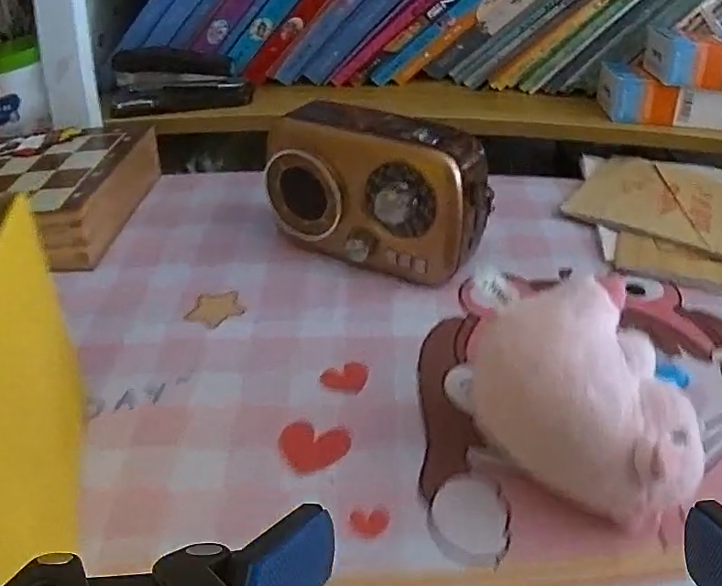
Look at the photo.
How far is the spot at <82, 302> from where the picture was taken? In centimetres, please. 41.7 centimeters
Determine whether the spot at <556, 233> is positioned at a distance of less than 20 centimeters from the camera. no
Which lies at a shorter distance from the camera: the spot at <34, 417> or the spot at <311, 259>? the spot at <34, 417>
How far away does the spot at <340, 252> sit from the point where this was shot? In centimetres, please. 42.8 centimeters
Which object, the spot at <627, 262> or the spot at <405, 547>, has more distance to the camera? the spot at <627, 262>
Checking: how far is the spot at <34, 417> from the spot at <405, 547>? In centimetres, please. 16.2 centimeters
